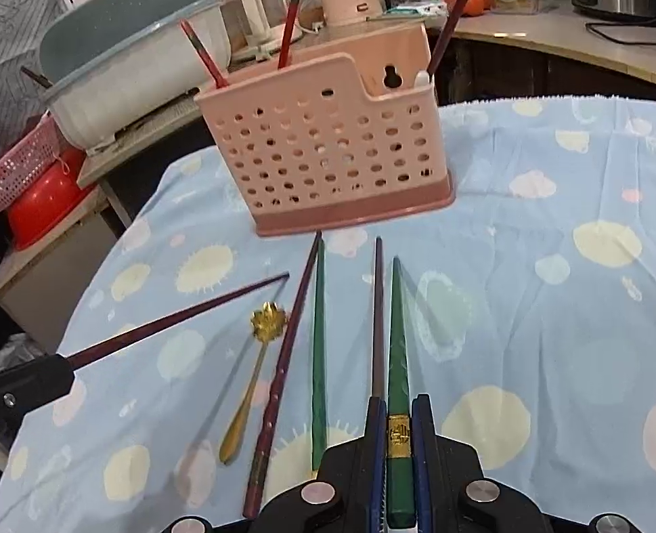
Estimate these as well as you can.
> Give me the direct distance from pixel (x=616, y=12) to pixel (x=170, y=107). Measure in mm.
Approx. 989 millimeters
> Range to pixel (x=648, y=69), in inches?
Approx. 17.0 inches
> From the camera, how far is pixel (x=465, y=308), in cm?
Approx. 25.7 centimeters
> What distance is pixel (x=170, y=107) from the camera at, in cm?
Approx. 79.5 centimeters
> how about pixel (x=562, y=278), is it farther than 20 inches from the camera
No
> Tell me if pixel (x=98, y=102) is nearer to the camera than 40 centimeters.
No
